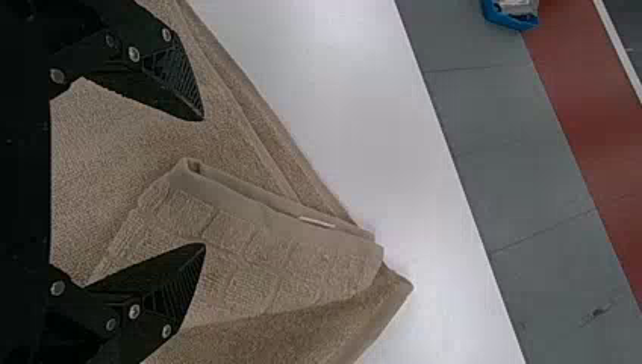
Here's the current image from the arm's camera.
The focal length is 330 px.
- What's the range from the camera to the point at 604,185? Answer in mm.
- about 1741mm
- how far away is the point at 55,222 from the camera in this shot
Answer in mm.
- about 200mm
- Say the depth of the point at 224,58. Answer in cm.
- about 26.5cm
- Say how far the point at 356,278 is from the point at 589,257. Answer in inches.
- about 71.7in
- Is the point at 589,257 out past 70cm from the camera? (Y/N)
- Y
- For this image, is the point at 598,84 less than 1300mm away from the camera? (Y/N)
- N
